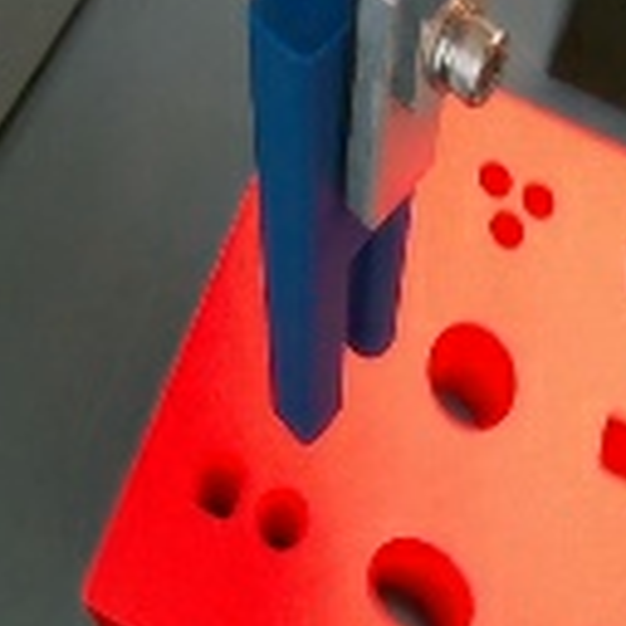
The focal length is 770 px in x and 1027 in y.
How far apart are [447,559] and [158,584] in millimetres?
103

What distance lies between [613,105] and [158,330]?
0.27 meters

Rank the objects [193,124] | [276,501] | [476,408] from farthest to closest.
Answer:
[193,124], [476,408], [276,501]

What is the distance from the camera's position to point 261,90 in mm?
128

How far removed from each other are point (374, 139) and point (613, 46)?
328 mm

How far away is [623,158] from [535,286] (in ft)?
0.23

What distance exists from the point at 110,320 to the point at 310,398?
199mm

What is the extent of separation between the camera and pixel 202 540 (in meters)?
0.27

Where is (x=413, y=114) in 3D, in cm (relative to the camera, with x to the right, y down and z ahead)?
(1.7, -2.5, 12.7)

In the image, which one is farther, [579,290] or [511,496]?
[579,290]

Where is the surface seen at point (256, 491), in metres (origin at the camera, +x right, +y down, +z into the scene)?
(-0.021, 0.049, 0.281)

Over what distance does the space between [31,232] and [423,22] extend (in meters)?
0.30

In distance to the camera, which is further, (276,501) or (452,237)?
(452,237)

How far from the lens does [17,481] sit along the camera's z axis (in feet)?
1.06

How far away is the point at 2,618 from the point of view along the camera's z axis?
0.999 ft

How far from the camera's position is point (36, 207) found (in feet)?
1.23

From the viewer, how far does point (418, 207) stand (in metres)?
0.33

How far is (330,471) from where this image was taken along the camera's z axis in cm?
28.6

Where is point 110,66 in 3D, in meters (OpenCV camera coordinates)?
(-0.110, -0.100, 0.409)

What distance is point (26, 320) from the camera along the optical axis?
351mm

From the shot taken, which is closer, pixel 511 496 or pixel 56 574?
pixel 511 496

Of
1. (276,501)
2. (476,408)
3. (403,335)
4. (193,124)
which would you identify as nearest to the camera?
(276,501)

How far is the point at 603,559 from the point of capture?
28.3cm
